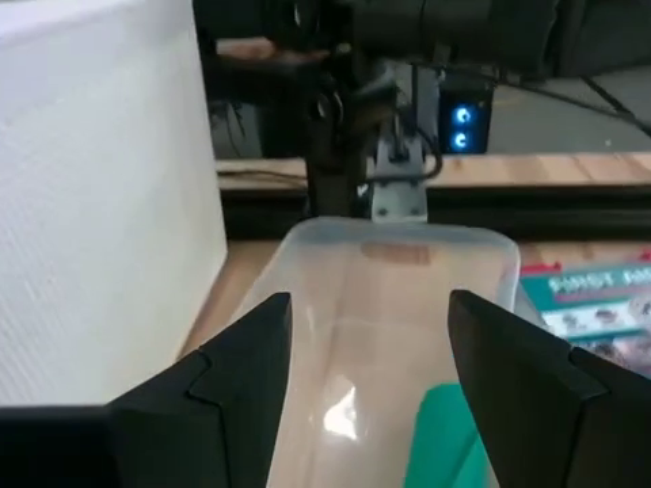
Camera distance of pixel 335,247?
Around 12.2 inches.
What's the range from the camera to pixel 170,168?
11.1 inches or so.
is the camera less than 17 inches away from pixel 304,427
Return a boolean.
true
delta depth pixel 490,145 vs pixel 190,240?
Roughly 79.6 inches.
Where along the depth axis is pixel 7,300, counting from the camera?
Estimated at 6.2 inches.
